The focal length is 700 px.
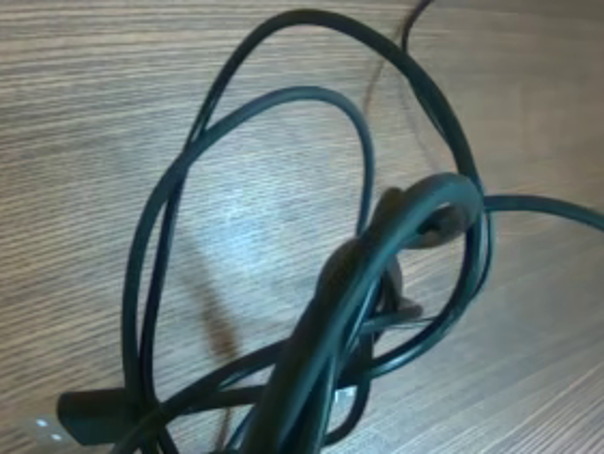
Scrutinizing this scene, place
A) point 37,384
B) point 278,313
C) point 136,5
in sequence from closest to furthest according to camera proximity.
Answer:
point 37,384
point 136,5
point 278,313

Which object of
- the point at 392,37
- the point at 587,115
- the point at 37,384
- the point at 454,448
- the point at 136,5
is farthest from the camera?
the point at 587,115

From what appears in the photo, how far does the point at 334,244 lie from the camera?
0.345 m

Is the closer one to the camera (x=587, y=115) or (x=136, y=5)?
(x=136, y=5)

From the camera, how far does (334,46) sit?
1.157 feet

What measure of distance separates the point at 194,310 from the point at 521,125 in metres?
0.287

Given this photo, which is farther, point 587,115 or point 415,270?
point 587,115

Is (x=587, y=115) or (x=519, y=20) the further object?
(x=587, y=115)

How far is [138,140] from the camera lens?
270mm

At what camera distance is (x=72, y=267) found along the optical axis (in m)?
0.247

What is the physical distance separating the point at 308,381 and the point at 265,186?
0.244 m

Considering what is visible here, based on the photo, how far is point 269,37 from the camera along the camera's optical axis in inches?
12.69

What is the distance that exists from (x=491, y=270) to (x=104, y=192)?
0.887 ft

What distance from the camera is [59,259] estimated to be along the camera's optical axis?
244mm

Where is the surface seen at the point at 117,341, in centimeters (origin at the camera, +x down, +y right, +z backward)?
(4.3, -7.1, -25.8)

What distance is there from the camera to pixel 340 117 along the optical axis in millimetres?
353

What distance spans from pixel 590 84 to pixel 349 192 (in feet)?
0.946

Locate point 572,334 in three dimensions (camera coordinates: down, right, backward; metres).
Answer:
(0.079, 0.195, -0.519)

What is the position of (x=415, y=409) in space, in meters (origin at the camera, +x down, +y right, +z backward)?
(0.101, 0.062, -0.385)

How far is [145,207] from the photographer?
0.264 m

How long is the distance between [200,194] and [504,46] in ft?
0.868

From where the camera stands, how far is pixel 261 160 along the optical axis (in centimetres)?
31.5
